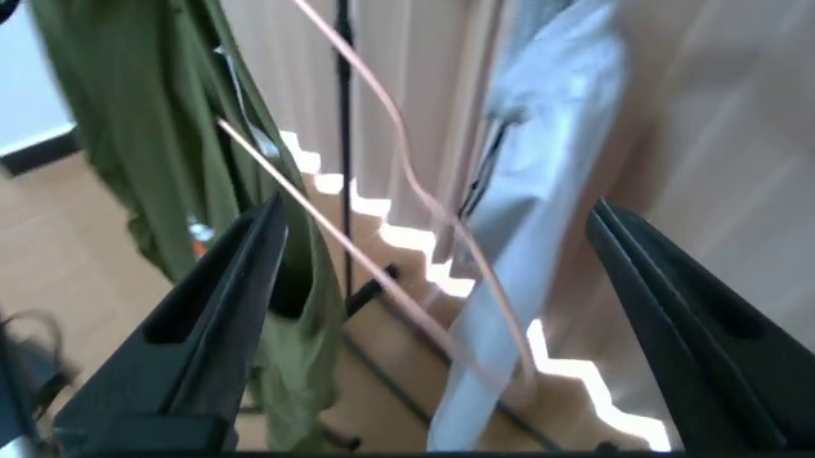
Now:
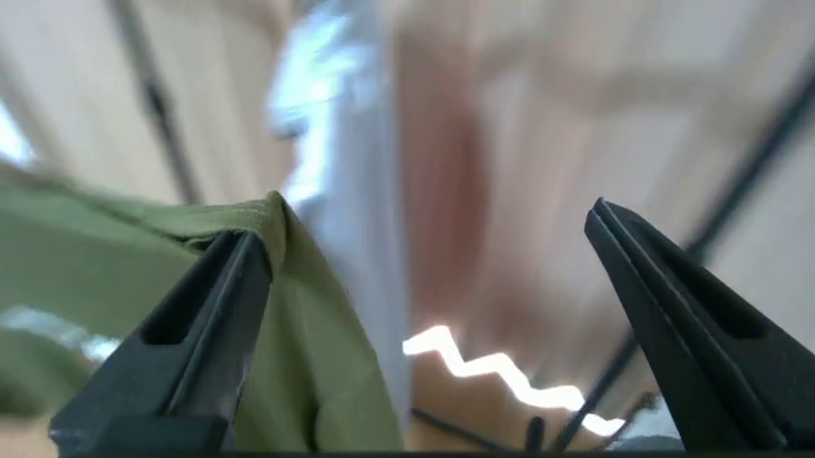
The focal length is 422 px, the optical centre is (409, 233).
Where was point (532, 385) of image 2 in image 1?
[615, 404]
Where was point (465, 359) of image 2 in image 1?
[551, 356]
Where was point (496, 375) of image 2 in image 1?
[579, 381]
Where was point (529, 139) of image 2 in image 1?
[718, 160]
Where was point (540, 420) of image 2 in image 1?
[614, 442]
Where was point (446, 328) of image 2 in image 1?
[539, 322]
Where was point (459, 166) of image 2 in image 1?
[619, 168]
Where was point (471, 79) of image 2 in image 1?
[673, 79]
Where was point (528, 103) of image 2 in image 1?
[734, 120]
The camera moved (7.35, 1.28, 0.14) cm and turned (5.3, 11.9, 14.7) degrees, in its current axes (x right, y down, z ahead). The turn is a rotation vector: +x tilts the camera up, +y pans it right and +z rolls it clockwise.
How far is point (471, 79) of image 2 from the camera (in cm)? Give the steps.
Match in image 1: (673, 79)
Lens distortion: small
Without the rotation = (673, 79) rotated by (-5.3, -11.9, -14.7) degrees = (523, 89)
Shift in x = 523 − 471 = 52 px
Pixels from centre = 523 − 409 = 114 px
Depth = (focal length × move right − pixels from centre × move ahead) ÷ shift = (422 × 7.35 − 114 × 0.14) ÷ 52 = (3101.7 − 15.96) ÷ 52 = 3085.74 ÷ 52 = 59.3 cm
